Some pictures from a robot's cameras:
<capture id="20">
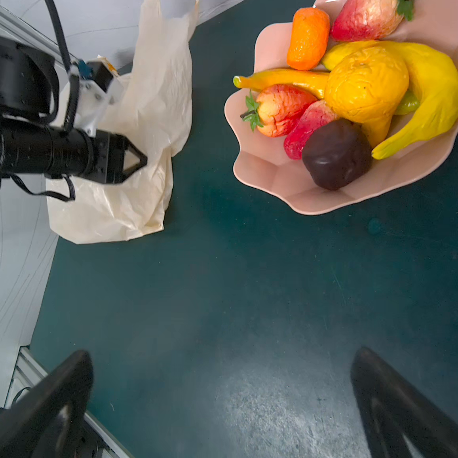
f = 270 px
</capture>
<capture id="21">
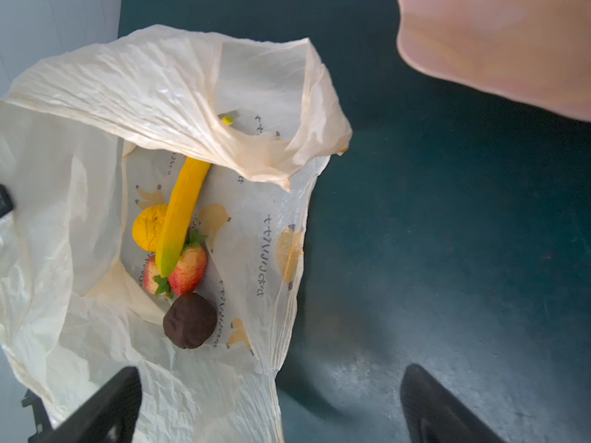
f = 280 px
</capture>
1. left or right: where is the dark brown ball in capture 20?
Right
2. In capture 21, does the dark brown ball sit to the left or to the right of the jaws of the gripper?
Left
